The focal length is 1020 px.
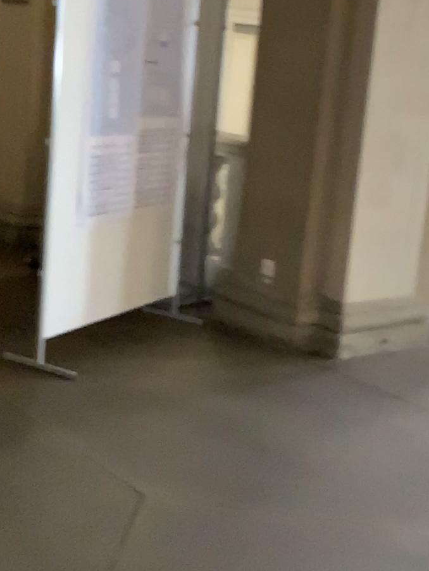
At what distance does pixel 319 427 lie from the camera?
4263 millimetres

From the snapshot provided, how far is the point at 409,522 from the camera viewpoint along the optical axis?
3.44 meters

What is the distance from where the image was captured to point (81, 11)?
4493 mm

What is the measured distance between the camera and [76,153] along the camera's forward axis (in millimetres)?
4600

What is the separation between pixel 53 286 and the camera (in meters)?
4.75

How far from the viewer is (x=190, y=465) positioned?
3777mm

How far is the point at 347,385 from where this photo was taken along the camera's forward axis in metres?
4.85

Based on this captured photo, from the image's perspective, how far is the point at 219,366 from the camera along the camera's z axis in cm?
502

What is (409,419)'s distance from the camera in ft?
14.6
